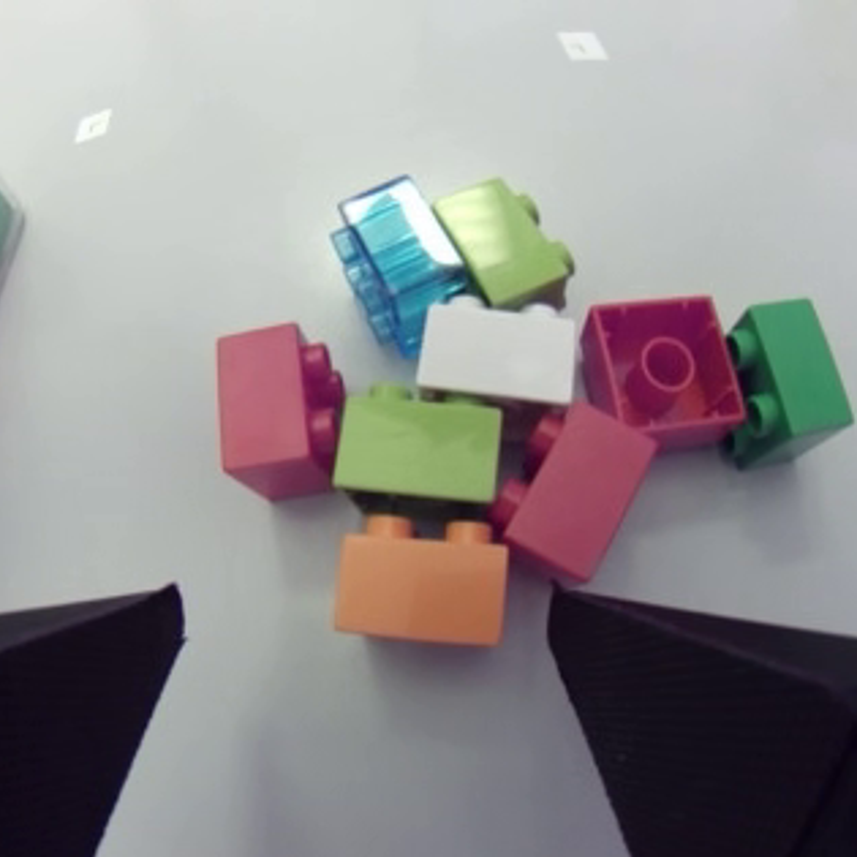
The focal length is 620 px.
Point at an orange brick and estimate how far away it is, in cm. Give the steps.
Position in the image: (417, 578)
Edge pixels: (338, 573), (504, 588)
Size in pixels = sqrt((504 - 338)**2 + (588 - 573)**2) = 167 px
Actual size ~ 3.1 cm
Distance from the camera = focal length * actual size / size in pixels = 620 * 3.1 / 167 = 11.5 cm
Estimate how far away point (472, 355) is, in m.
0.124
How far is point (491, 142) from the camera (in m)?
0.176
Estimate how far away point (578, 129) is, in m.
0.173
